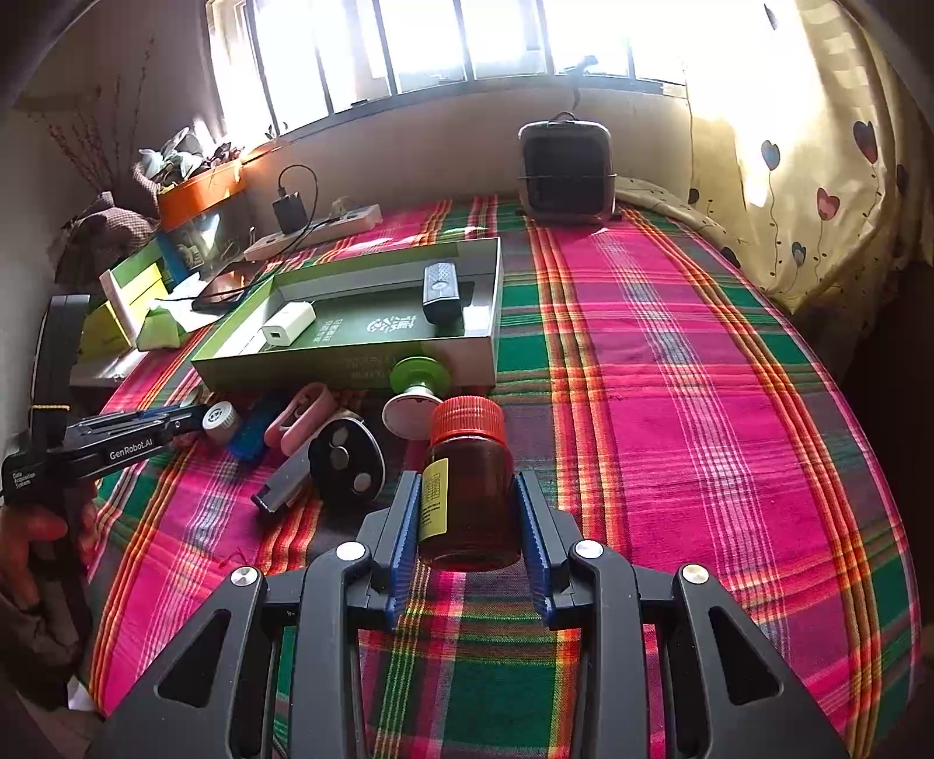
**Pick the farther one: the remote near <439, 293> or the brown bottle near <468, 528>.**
remote

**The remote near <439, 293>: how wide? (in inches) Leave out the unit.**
1.0

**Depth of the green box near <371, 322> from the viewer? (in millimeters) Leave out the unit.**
280

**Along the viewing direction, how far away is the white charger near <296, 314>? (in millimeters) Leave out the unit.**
281

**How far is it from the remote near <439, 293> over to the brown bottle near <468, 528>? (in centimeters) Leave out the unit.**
19.1

